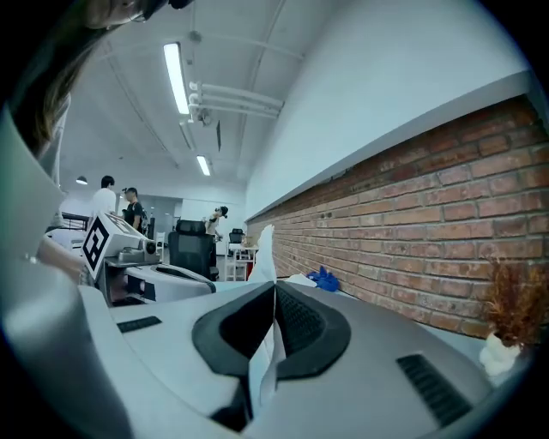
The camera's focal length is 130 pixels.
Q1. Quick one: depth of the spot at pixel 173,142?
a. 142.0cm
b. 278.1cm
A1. b

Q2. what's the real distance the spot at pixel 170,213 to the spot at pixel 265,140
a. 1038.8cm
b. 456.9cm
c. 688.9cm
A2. b

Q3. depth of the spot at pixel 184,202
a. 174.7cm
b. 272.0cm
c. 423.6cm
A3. c

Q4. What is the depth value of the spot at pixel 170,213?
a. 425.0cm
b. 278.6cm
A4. a

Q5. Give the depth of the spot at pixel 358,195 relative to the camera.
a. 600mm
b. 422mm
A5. a

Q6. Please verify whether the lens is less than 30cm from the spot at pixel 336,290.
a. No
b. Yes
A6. a

